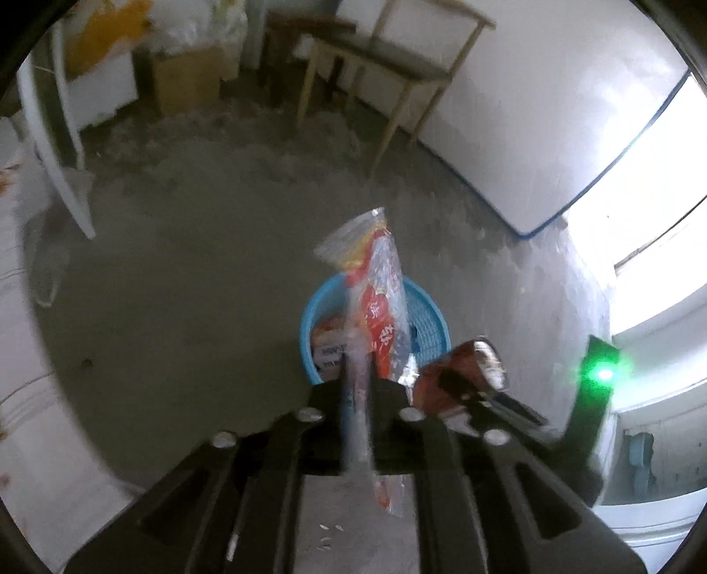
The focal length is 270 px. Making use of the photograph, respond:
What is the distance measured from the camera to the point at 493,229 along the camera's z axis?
101.0cm

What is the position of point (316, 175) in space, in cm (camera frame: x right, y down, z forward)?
(-12.4, -39.9, 82.1)

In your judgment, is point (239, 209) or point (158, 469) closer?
point (158, 469)

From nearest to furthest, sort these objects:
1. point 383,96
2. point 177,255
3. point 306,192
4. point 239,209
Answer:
1. point 177,255
2. point 239,209
3. point 306,192
4. point 383,96

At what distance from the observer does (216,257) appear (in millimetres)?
616

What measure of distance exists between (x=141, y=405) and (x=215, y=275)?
0.359 meters

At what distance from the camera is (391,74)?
0.557 m

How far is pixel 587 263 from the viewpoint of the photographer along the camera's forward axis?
130.0 cm

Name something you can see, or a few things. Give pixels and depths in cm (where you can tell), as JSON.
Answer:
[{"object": "cardboard box", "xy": [186, 80]}, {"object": "white table leg", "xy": [58, 164]}, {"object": "wooden chair", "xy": [389, 58]}, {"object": "blue trash basket", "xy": [427, 309], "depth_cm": 47.5}, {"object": "clear plastic snack bag", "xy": [378, 300]}]

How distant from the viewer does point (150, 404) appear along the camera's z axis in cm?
43.6

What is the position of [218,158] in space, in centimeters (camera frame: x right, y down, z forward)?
(-44.9, -46.3, 73.9)

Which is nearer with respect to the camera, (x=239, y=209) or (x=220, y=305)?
(x=220, y=305)

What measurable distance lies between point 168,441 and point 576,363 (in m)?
1.468

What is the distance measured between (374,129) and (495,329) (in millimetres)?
953

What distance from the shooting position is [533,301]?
0.923 meters

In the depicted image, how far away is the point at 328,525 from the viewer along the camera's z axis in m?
0.450

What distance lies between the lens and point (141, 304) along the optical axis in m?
0.507

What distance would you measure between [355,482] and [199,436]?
35.5cm
